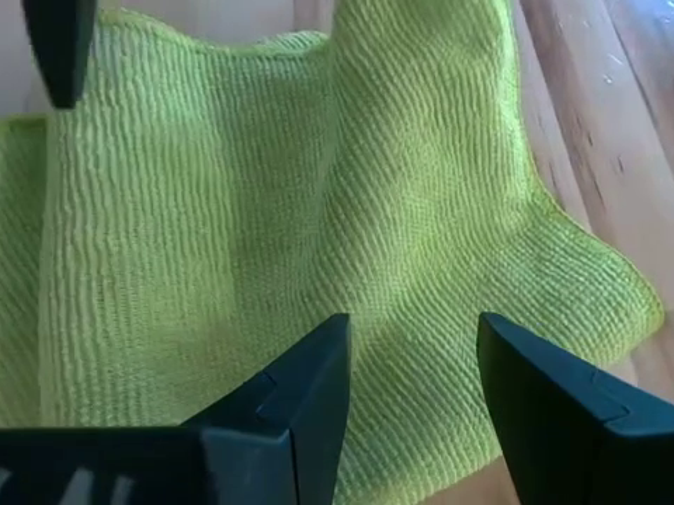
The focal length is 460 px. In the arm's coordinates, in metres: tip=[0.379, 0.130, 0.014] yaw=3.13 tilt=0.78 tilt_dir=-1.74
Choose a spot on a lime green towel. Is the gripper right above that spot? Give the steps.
Lime green towel: at (278, 183)
Spot straight below the gripper: (404, 343)
Offset right in the picture ≈ -0.038 m
Offset up in the picture ≈ 0.047 m
Picture right, in the arm's axes = (cos(yaw), sin(yaw)) = (cos(3.13), sin(3.13)) = (-1.000, 0.012)
Picture up, in the arm's axes = (-sin(yaw), cos(yaw)) = (-0.012, -1.000)
Move = offset right · picture right + offset up · picture up = -0.038 · (-1.000, 0.012) + 0.047 · (-0.012, -1.000) = (0.037, -0.047) m
New position = tip + move = (0.379, 0.130) + (0.037, -0.047) = (0.416, 0.083) m
Length of the move = √(0.037² + (-0.047)²) = 0.060 m
Lined up (within 0.02 m)? 0.060 ≥ 0.02, so no
